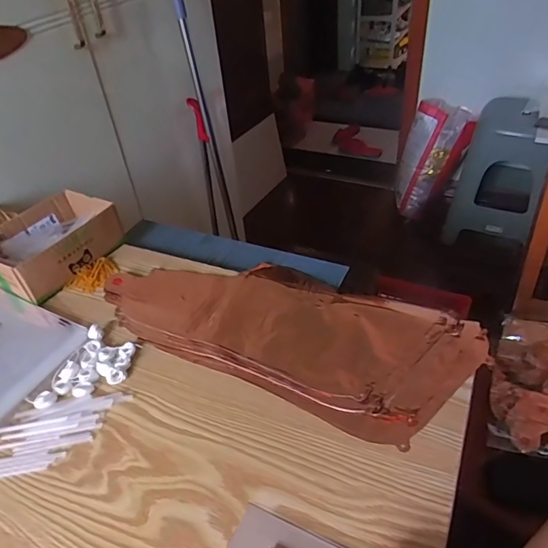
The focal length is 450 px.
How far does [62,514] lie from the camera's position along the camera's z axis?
428mm

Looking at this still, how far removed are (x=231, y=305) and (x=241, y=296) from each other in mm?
22

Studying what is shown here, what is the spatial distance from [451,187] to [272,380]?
2.217 meters

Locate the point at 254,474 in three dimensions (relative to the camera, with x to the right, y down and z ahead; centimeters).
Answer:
(-1.9, 19.5, 44.1)

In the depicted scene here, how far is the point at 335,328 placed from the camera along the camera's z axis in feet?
1.896

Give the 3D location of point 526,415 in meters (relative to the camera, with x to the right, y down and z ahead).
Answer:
(0.458, 0.256, 0.825)

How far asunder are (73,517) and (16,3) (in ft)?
2.913

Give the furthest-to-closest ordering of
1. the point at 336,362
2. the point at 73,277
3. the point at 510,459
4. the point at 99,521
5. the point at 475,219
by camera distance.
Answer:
the point at 475,219 → the point at 510,459 → the point at 73,277 → the point at 336,362 → the point at 99,521

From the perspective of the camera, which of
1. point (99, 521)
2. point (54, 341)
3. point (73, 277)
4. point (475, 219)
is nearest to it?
point (99, 521)

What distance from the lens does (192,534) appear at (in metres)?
0.404

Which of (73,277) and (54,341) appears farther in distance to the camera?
(73,277)

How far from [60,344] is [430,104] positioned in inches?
84.50

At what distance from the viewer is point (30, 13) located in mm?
858

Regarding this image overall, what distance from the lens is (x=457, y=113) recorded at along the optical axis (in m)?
2.368

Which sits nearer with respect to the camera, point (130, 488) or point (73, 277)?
point (130, 488)

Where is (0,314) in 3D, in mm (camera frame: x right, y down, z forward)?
(-384, 57, 637)

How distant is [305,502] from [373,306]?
277mm

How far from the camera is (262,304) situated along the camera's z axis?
623 mm

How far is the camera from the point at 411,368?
0.524m

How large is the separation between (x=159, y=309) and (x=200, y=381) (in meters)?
0.139

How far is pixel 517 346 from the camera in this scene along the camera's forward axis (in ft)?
3.096

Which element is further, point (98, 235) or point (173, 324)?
point (98, 235)

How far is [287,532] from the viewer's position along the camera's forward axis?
0.399m
